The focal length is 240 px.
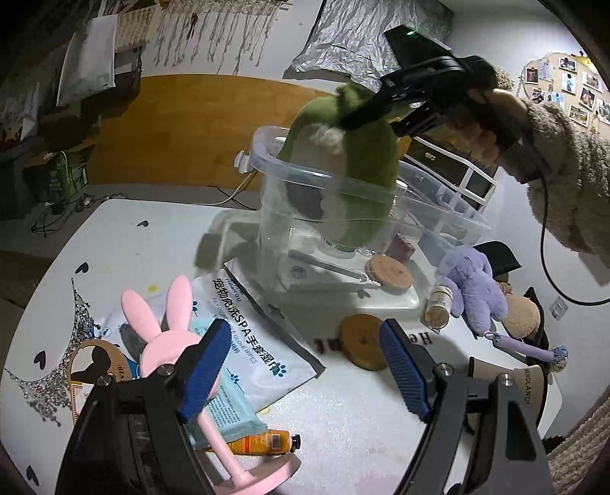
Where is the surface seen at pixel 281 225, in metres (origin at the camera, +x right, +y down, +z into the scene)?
(-0.024, -0.038, 0.252)

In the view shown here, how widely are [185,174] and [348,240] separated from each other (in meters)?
1.01

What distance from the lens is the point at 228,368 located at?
23.0 centimetres

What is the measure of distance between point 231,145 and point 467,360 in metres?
1.12

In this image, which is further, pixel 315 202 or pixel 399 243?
pixel 399 243

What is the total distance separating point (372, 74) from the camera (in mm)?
798

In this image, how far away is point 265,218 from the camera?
0.25 m

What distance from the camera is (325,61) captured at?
750 mm

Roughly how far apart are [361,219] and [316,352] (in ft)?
0.58

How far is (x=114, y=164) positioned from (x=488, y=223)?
1.42 metres

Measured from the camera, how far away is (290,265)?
0.29m

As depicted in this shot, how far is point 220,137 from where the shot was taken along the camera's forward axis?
89.1 centimetres

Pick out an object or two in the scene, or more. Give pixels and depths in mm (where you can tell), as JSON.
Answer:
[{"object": "green avocado plush", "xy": [354, 174], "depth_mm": 215}, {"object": "orange tube", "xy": [263, 441], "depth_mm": 174}, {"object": "tiara", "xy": [56, 388]}, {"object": "wooden disc", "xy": [362, 346], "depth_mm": 308}, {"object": "small jar", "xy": [438, 308], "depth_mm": 360}, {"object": "clear plastic container", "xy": [289, 167]}]

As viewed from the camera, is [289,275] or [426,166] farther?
[426,166]

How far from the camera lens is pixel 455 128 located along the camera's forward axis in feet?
0.58

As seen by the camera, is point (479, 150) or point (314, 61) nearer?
point (479, 150)

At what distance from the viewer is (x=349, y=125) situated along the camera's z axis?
200 mm

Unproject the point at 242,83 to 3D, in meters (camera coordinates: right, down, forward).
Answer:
(-0.256, -0.750, 0.755)
